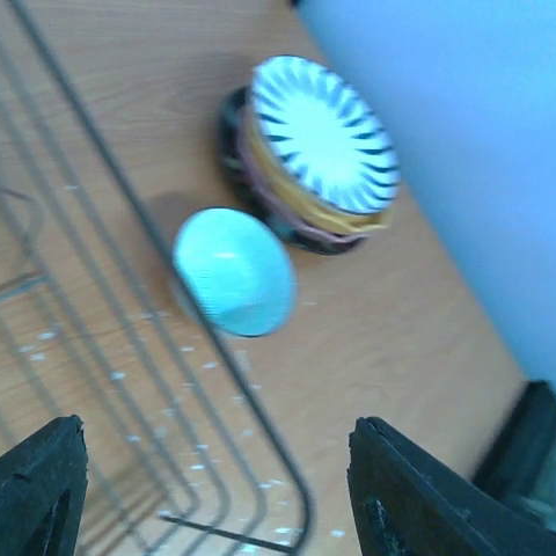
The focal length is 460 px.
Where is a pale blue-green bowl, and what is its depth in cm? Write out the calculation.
Pixel: (234, 265)
Edges: (201, 211), (275, 329)
Size in the image = √((275 − 201)² + (329 − 211)²) = 139 px
Actual size ≈ 11.1 cm
Distance from the camera = focal length × actual size ÷ size in the image = 460 × 11.1 ÷ 139 = 36.7 cm
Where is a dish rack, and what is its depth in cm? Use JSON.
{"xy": [2, 313], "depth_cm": 31.1}
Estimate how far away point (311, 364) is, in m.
0.442
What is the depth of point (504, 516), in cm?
5.6
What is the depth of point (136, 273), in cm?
37.8
